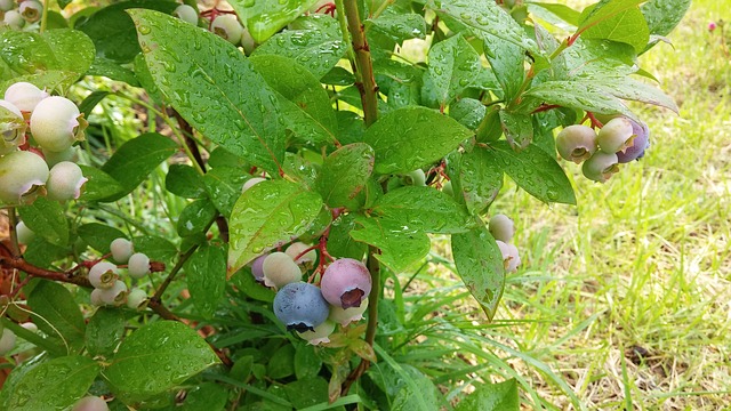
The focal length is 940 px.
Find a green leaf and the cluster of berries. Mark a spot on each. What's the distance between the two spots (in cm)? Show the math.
Green leaf: pixel (213, 88), depth ~ 24.1 cm
Cluster of berries: pixel (311, 297), depth ~ 25.6 cm
Difference in the image plane ~ 6.0 cm
Depth difference = 25.6 - 24.1 = 1.5 cm
Total distance = sqrt(difference in the image plane**2 + depth difference**2) = sqrt(6.0**2 + 1.5**2) = 6.2 cm
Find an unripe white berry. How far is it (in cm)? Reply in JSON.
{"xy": [57, 123], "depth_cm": 23.8}
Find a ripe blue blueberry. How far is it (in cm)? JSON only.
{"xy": [300, 306], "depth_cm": 25.6}
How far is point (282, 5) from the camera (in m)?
0.208
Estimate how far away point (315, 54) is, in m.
0.281
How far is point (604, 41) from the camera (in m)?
0.276
